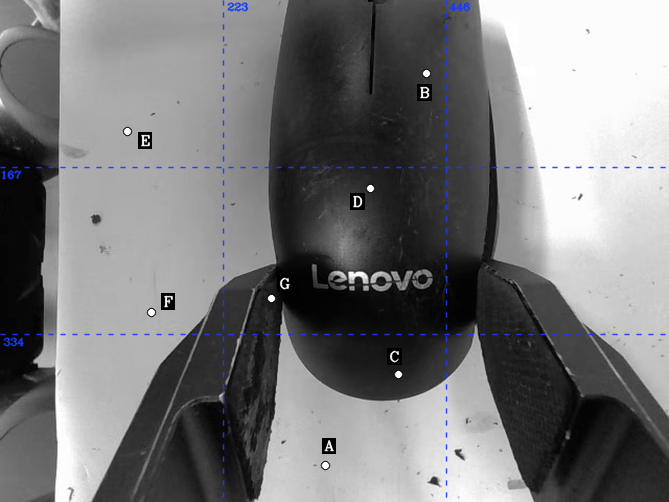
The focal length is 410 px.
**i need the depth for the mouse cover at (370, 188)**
Estimated at 86 millimetres.

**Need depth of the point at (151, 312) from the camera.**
127 millimetres or so.

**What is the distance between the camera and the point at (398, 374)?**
Approximately 89 millimetres.

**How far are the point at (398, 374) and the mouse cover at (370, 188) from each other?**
~40 millimetres

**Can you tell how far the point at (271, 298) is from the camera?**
Depth: 85 millimetres.

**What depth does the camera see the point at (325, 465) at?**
I'd estimate 119 millimetres.

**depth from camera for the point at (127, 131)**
Roughly 135 millimetres from the viewpoint.

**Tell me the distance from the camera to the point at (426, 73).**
90 millimetres or so.

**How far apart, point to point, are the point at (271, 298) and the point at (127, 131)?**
Best guess: 90 millimetres.

